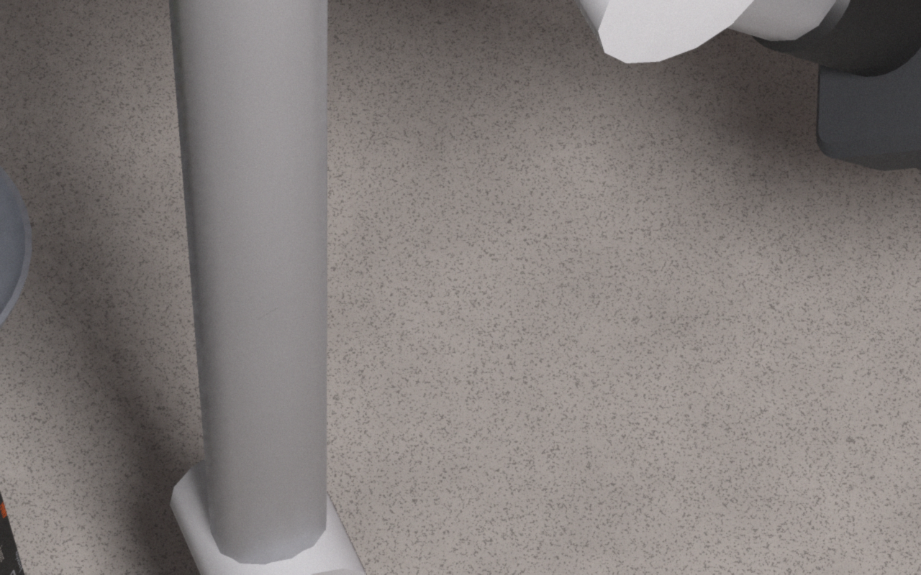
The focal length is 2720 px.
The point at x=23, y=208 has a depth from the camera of 4.0 feet.
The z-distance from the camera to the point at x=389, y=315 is 4.0 feet.
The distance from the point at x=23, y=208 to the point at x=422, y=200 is 0.6 feet.
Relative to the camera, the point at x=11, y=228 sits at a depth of 4.0 feet.
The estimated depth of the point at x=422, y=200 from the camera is 4.1 feet.
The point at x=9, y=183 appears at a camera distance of 4.0 feet.
